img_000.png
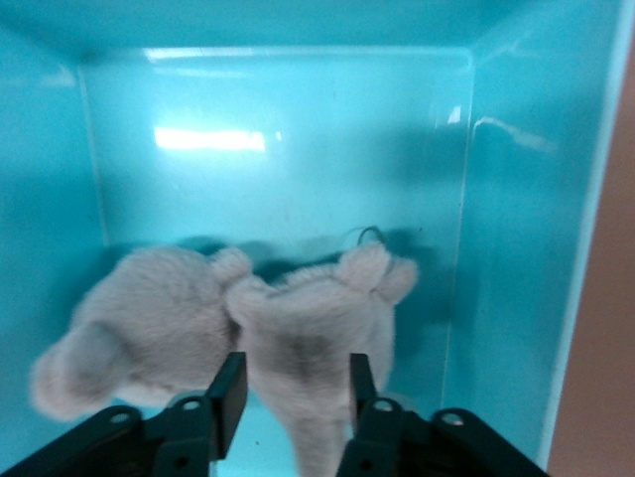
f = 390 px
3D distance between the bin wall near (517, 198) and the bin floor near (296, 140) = 12.0 cm
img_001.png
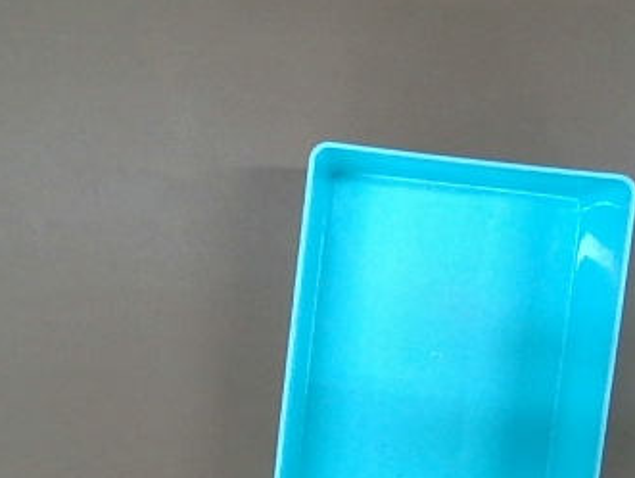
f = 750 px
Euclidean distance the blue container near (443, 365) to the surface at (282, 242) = 17.7 cm
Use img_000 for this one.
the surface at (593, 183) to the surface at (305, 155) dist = 14.2 cm
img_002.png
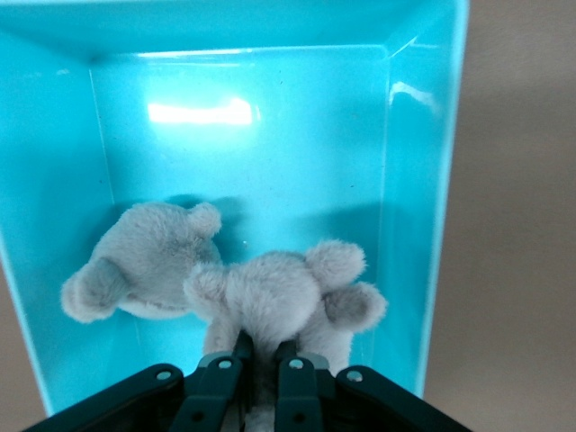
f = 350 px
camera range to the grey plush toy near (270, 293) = 14.6 cm
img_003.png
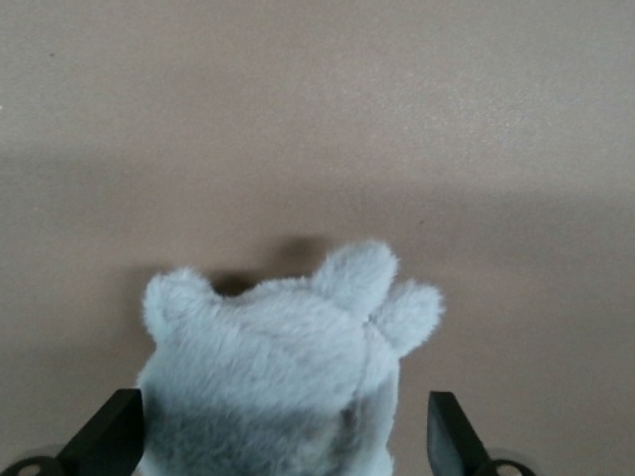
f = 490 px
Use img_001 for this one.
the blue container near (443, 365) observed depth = 64.1 cm
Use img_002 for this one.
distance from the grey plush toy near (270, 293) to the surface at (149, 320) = 22.1 cm
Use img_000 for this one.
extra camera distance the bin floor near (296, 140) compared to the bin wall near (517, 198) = 4.8 cm
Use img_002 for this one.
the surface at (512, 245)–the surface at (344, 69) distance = 19.3 cm
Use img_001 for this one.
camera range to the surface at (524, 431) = 63.7 cm
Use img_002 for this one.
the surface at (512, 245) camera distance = 27.9 cm
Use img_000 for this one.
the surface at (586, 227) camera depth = 13.1 cm
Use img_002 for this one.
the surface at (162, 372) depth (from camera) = 11.2 cm
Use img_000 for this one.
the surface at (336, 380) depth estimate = 17.2 cm
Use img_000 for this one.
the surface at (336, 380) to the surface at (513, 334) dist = 8.4 cm
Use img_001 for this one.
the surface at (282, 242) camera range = 65.2 cm
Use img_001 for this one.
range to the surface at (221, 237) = 65.5 cm
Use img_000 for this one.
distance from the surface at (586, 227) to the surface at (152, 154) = 21.7 cm
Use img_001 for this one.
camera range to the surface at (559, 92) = 64.2 cm
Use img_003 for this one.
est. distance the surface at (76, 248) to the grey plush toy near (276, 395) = 9.3 cm
